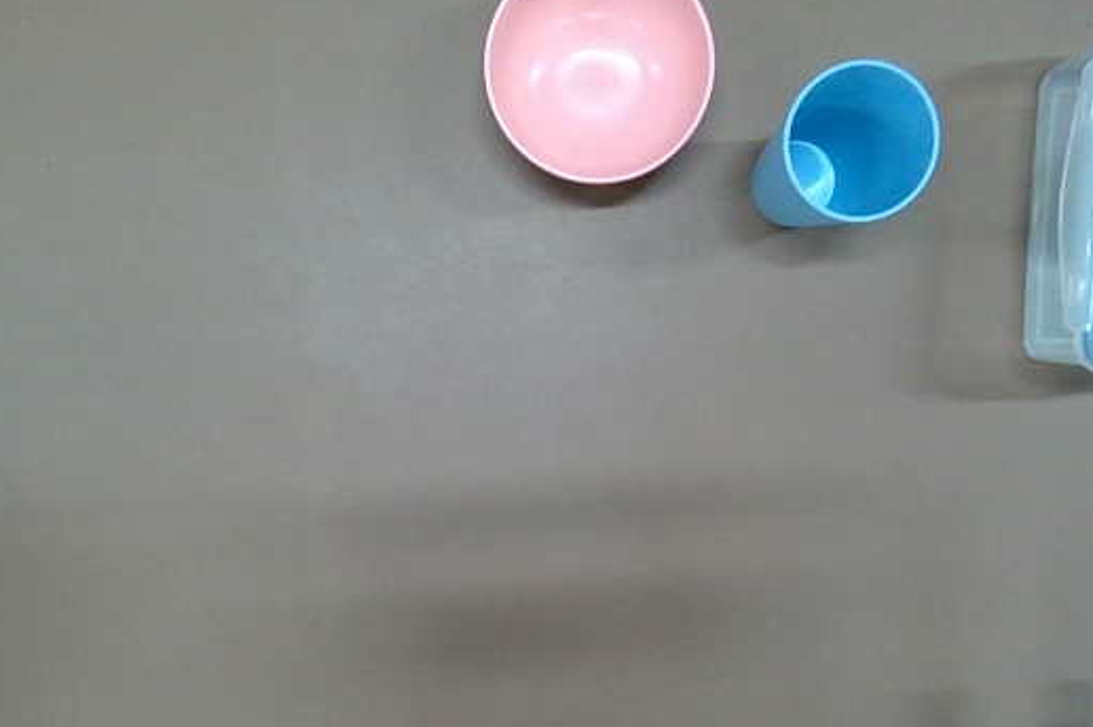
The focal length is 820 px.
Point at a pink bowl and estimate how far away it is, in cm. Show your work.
Location: (601, 47)
Edge pixels: (485, 67), (713, 67)
Apparent size = 713 − 485 = 228 px
Physical size ≈ 13.6 cm
Distance from the camera = focal length × physical size / apparent size = 820 × 13.6 / 228 = 48.9 cm
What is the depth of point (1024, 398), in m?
0.552
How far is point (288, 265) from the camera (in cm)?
54.6
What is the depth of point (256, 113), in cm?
53.4
